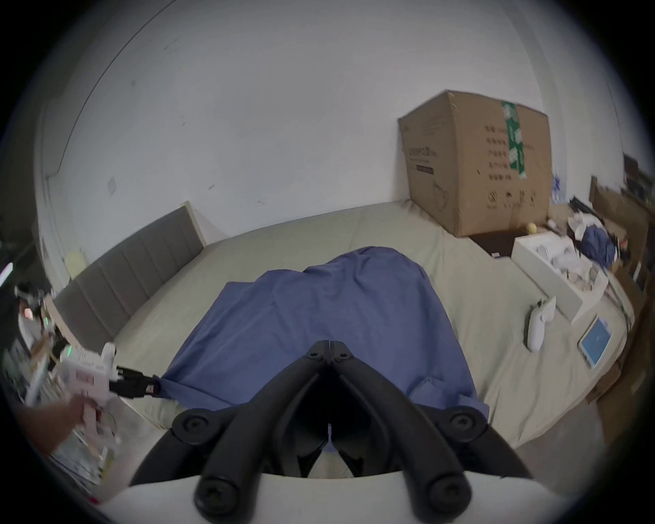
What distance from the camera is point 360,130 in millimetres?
917

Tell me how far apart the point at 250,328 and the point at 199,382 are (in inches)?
6.82

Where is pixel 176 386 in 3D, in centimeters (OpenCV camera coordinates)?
(-31.7, 26.0, 26.9)

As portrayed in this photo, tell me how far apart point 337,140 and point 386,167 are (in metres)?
0.323

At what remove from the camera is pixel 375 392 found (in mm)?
61

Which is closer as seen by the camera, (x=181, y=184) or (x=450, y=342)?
(x=450, y=342)

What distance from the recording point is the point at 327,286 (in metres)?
0.489

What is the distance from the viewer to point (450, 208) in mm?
583

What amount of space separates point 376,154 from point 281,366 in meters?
1.106

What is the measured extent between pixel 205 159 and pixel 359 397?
148.3 cm

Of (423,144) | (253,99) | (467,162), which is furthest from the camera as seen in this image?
(253,99)

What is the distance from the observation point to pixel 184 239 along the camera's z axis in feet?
3.634

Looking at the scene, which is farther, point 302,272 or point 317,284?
point 302,272

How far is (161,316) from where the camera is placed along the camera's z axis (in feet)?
1.873

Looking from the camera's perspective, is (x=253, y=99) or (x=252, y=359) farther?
(x=253, y=99)

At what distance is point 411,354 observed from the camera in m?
0.282

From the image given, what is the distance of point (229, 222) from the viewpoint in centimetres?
125.5

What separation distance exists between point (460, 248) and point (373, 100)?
920mm

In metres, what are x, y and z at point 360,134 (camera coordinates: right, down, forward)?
(0.185, -0.717, 0.929)

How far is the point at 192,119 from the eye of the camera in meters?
0.873

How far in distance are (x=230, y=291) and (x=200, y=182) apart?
1022 millimetres

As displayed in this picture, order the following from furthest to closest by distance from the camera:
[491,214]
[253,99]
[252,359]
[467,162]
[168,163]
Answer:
1. [168,163]
2. [253,99]
3. [491,214]
4. [467,162]
5. [252,359]

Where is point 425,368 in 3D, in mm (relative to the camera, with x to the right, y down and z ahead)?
(153, 166, 250)
